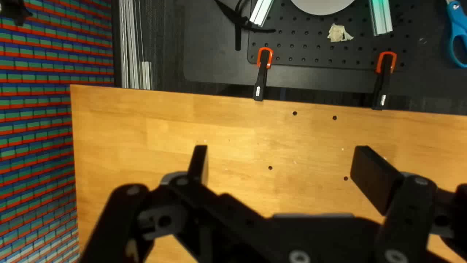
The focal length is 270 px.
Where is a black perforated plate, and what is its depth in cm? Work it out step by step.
Location: (302, 46)
Edges: (249, 35), (417, 35)
Apparent span = 417 - 249 = 168 px
Physical span: about 30.5 cm
Distance from the camera = focal length * physical span / apparent span = 270 * 30.5 / 168 = 49.0 cm
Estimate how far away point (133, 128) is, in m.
0.675
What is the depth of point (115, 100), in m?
0.677
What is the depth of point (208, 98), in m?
0.614
